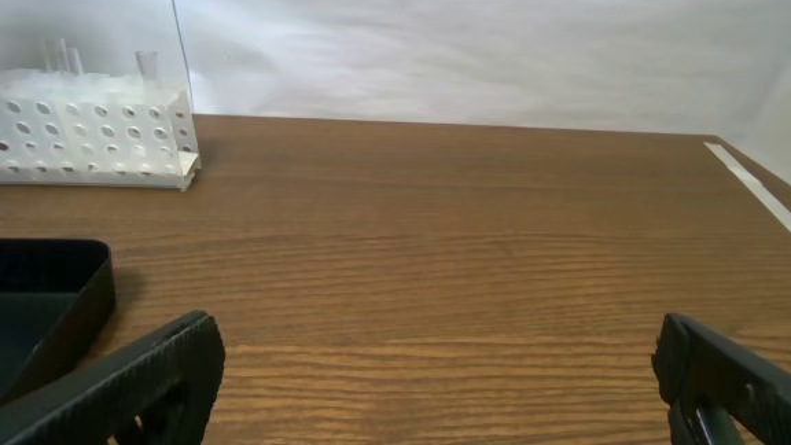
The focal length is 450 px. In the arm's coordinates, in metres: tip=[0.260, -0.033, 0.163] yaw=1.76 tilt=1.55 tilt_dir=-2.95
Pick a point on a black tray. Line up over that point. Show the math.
Black tray: at (56, 271)
Where the gripper would land: below the image
Error right in the image ≈ -0.248 m
Error up in the image ≈ 0.161 m
Image right, in the arm's axes = (cos(yaw), sin(yaw)) = (cos(1.76), sin(1.76)) = (-0.188, 0.982)
Image up, in the arm's axes = (-sin(yaw), cos(yaw)) = (-0.982, -0.188)
Move = error right × image right + error up × image up = -0.248 × (-0.188, 0.982) + 0.161 × (-0.982, -0.188) = (-0.111, -0.274) m
Target = tip + move = (0.260, -0.033) + (-0.111, -0.274) = (0.149, -0.307) m
Distance to move = √((-0.111)² + (-0.274)²) = 0.296 m
Lined up before moving (within 0.02 m)? 0.296 ≥ 0.02, so no
